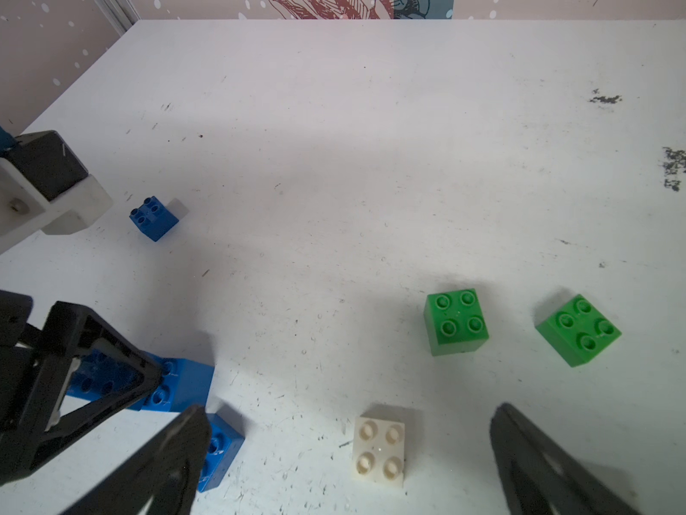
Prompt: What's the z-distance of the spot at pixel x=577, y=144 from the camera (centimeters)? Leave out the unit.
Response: 27.4

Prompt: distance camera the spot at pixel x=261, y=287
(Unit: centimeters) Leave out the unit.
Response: 26.4

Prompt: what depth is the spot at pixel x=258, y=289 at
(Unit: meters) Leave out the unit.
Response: 0.264

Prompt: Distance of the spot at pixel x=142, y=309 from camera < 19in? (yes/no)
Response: yes

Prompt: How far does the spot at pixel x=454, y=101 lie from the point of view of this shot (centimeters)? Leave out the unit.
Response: 32.8

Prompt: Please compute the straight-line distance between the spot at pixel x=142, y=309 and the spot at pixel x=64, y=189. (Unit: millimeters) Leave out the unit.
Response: 142

